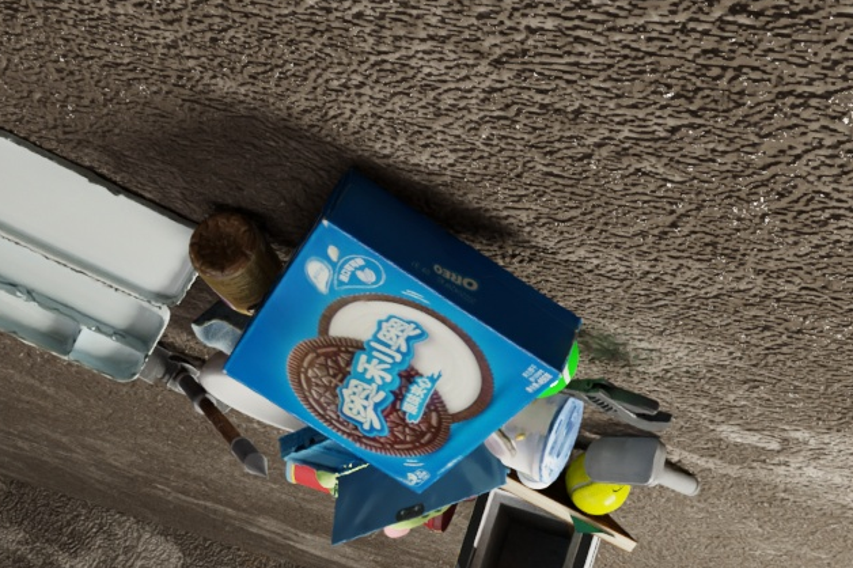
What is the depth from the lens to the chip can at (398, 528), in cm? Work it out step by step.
Opposite edges: (285, 476), (446, 529)
Real span parallel to the image plane ≈ 21.7 cm
Span in pixels = √((446 - 285)² + (529 - 476)²) = 169 px
Focal length ≈ 1250 px
Depth = focal length × real span / span in pixels = 1250 × 21.7 / 169 = 160.5 cm
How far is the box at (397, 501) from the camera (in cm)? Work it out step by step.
Opposite edges: (281, 457), (506, 479)
Real span parallel to the image plane ≈ 22.0 cm
Span in pixels = √((506 - 281)² + (479 - 457)²) = 226 px
Depth = focal length × real span / span in pixels = 1250 × 22.0 / 226 = 121.7 cm
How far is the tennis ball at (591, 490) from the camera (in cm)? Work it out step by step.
Opposite edges: (566, 469), (619, 508)
Real span parallel to the image plane ≈ 6.7 cm
Span in pixels = √((619 - 566)² + (508 - 469)²) = 66 px
Depth = focal length × real span / span in pixels = 1250 × 6.7 / 66 = 126.9 cm
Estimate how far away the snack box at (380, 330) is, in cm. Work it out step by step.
Opposite edges: (307, 234), (549, 387)
Real span parallel to the image plane ≈ 21.3 cm
Span in pixels = √((549 - 307)² + (387 - 234)²) = 286 px
Depth = focal length × real span / span in pixels = 1250 × 21.3 / 286 = 93.1 cm
